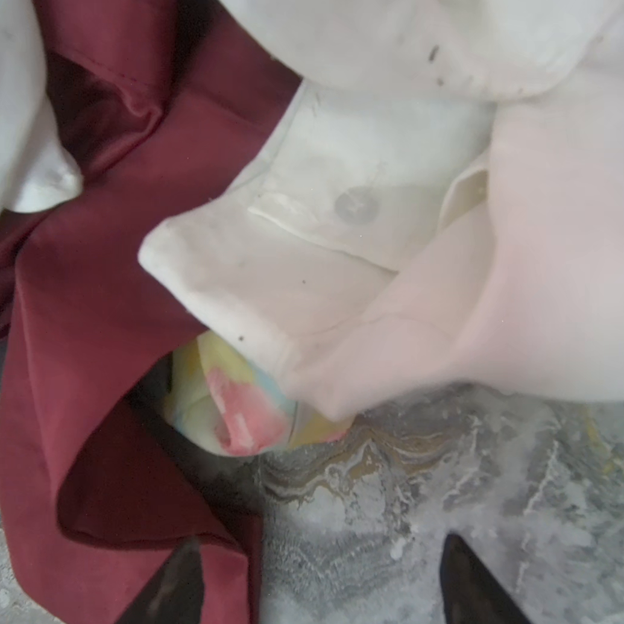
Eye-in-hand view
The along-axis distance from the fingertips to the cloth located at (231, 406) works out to 35 millimeters.
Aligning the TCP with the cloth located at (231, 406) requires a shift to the left.
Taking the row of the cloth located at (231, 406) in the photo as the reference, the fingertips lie below it.
